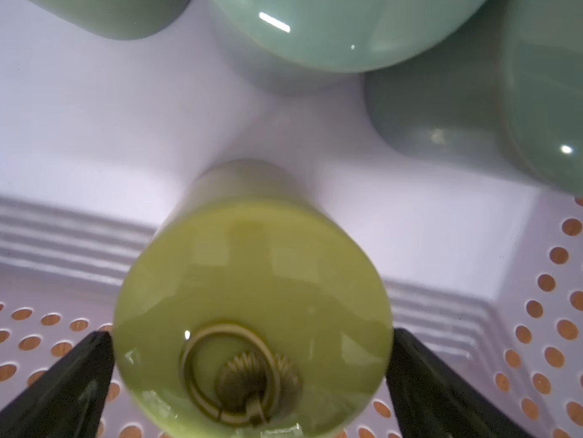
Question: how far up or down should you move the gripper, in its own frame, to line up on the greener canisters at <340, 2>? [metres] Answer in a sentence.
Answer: In the end effector's frame, the greener canisters at <340, 2>'s up/down displacement from the approach line is 0.093 m up.

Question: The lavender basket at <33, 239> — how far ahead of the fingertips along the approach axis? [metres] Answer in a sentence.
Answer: The fingertips would draw even with the lavender basket at <33, 239> after a forward move of 0.067 m.

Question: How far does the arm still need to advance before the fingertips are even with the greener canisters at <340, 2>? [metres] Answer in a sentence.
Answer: The remaining forward travel before the fingers are even with the greener canisters at <340, 2> is 0.007 m.

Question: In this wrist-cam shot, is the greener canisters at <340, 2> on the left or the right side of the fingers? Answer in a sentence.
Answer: Aligning the TCP with the greener canisters at <340, 2> requires a shift to the right.

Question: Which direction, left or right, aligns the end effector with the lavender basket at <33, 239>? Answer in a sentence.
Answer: For alignment with the lavender basket at <33, 239>, the direction of travel is left.

